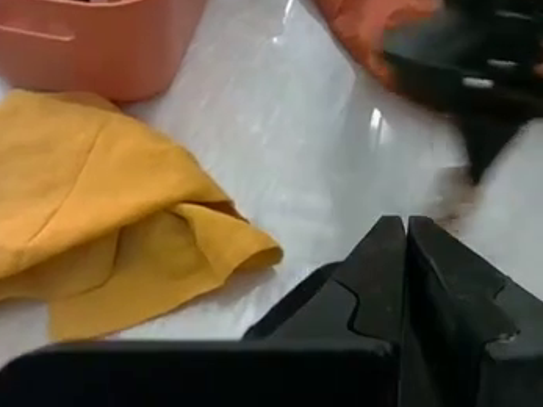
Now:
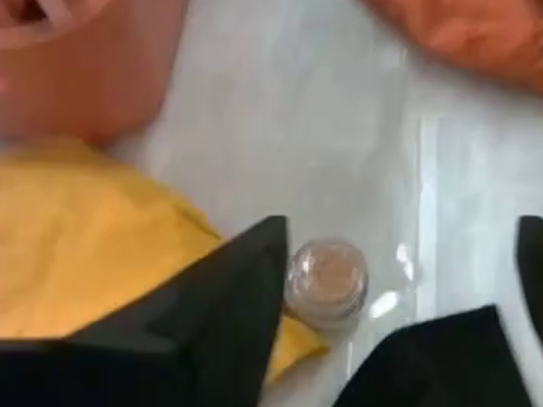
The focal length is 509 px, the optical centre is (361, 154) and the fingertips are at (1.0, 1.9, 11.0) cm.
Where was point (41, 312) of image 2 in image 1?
[71, 200]
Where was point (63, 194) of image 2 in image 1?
[98, 124]
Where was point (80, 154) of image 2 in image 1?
[107, 105]
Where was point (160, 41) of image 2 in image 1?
[181, 34]
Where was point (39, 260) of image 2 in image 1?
[74, 165]
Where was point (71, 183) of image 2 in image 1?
[105, 117]
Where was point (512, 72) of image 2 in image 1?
[435, 101]
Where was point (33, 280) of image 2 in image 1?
[67, 179]
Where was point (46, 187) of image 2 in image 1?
[85, 117]
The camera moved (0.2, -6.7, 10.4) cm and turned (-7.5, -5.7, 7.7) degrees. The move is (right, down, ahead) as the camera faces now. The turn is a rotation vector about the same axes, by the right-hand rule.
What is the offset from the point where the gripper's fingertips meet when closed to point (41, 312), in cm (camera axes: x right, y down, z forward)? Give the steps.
Match in image 1: (71, 200)
Lens distortion: small
Without the rotation = (71, 200) rotated by (7.5, 5.7, -7.7) degrees = (140, 166)
Parallax in y = 166 - 312 = -146 px
Pixels from centre = 166 - 154 = 12 px
Depth = (focal length * move down - pixels from centre * move ahead) / parallax = (509 * (-6.7) - 12 * 10.4) / (-146) = (-3410.3 - 124.8) / (-146) = -3535.1 / (-146) = 24.2 cm
Right of the camera: about -15.4 cm
Down from the camera: about 7.6 cm
From the fingertips = (right, down, depth) - fingertips = (-15.4, 7.6, 24.2) - (1.0, 1.9, 11.0) = (-16.4, 5.7, 13.2) cm
Between the fingers? no
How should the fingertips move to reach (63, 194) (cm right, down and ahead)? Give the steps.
Match in image 1: (98, 124)
Lens distortion: small
Without the rotation = (98, 124) rotated by (7.5, 5.7, -7.7) degrees = (151, 91)
Parallax in y = 91 - 194 = -103 px
Pixels from centre = 91 - 154 = -63 px
Depth = (focal length * move down - pixels from centre * move ahead) / parallax = (509 * (-6.7) - (-63) * 10.4) / (-103) = (-3410.3 - (-655.2)) / (-103) = -2755.1 / (-103) = 26.7 cm
Right of the camera: about -15.8 cm
Down from the camera: about 2.2 cm
From the fingertips = (right, down, depth) - fingertips = (-15.8, 2.2, 26.7) - (1.0, 1.9, 11.0) = (-16.8, 0.3, 15.7) cm
Between the fingers? no
